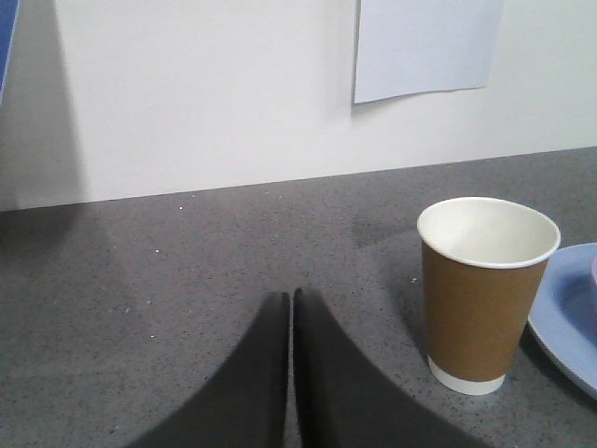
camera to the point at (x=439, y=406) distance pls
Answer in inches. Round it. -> 13 inches
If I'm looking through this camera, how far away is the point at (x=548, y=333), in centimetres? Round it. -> 37 centimetres
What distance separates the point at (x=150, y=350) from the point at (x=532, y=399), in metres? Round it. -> 0.31 metres
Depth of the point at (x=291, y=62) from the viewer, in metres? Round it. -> 0.62 metres
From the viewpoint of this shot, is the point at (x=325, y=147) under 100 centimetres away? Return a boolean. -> True
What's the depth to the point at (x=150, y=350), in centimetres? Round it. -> 41 centimetres
